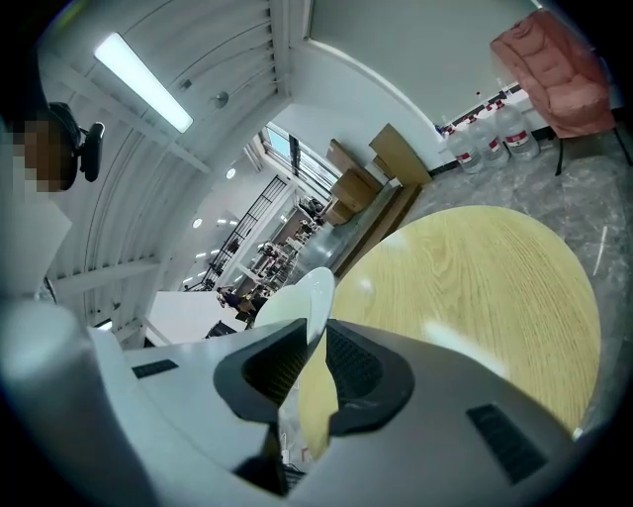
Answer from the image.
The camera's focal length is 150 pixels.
the surface at (x=213, y=168) camera depth: 1.9 m.
the surface at (x=434, y=209) camera depth: 1.4 m.
the surface at (x=342, y=193) camera depth: 2.7 m.
the surface at (x=337, y=144) camera depth: 2.3 m.
the surface at (x=437, y=189) camera depth: 1.5 m.
the surface at (x=365, y=265) camera depth: 0.5 m.
the surface at (x=213, y=137) depth value: 1.6 m.
